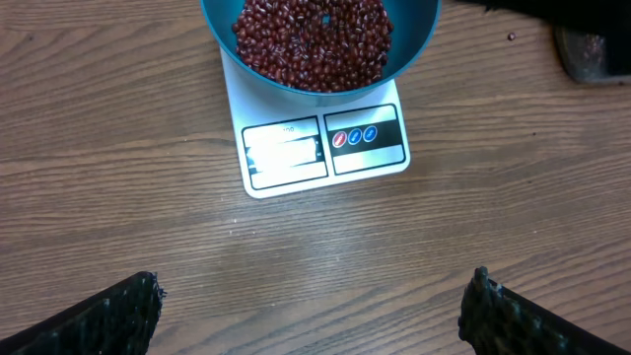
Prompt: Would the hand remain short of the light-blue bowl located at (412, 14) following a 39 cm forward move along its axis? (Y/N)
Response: N

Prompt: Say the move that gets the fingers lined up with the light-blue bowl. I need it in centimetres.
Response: 7.6 right; 7.8 up

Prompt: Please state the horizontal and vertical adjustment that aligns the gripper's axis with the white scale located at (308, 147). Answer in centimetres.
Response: 0.7 left; 2.9 down

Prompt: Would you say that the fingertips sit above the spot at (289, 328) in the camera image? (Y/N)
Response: Y

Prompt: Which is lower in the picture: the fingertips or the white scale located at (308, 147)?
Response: the fingertips

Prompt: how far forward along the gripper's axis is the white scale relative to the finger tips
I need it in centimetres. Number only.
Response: 19.8

